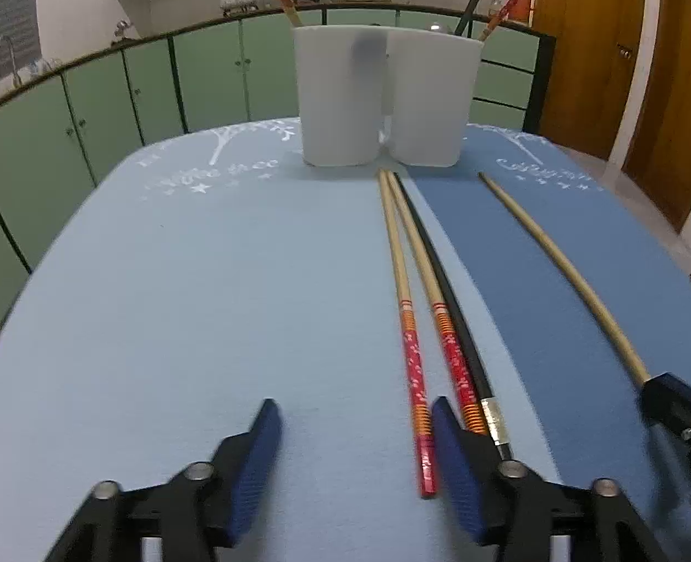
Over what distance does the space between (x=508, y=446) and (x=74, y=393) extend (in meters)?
0.201

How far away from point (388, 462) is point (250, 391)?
6.2 cm

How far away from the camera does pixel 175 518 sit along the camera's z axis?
0.172 ft

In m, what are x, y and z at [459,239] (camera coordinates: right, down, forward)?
(0.072, -0.027, 0.204)

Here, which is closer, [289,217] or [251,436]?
[251,436]

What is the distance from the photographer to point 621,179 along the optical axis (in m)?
1.760

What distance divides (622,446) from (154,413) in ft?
0.688

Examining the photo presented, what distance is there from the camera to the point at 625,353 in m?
0.133

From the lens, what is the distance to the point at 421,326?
154 millimetres

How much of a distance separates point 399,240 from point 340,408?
0.108 m

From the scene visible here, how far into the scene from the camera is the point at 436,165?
0.934ft

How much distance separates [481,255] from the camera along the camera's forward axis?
0.630 ft

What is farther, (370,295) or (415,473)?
(370,295)

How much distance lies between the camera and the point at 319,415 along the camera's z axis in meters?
0.122

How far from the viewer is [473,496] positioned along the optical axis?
6.6cm

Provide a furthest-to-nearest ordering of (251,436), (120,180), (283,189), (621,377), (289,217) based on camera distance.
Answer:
(120,180), (283,189), (289,217), (621,377), (251,436)

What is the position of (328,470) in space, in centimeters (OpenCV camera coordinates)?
(-0.7, 6.6, 10.5)

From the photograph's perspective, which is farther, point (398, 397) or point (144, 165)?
point (144, 165)

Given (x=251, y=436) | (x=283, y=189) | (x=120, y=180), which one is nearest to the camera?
(x=251, y=436)

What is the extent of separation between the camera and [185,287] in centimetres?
17.4

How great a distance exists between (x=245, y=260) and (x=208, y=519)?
150mm

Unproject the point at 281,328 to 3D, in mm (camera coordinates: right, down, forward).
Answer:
(-30, 22, 153)

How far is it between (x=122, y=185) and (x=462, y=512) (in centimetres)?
37.7
